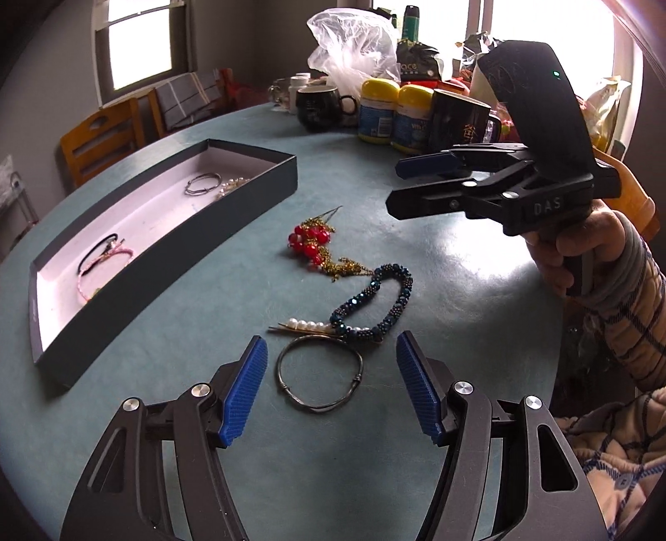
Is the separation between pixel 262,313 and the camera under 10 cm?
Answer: No
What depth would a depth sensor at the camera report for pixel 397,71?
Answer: About 38.2 cm
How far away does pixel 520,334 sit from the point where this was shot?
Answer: About 15.1 cm
